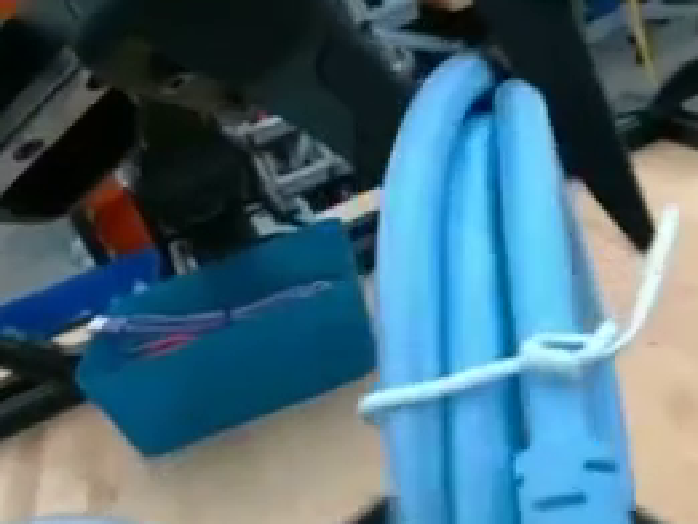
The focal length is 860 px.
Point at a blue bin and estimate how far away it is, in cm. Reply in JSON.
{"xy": [290, 354], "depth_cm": 53.1}
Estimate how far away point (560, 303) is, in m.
0.09
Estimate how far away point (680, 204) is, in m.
0.60
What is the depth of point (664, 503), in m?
0.37
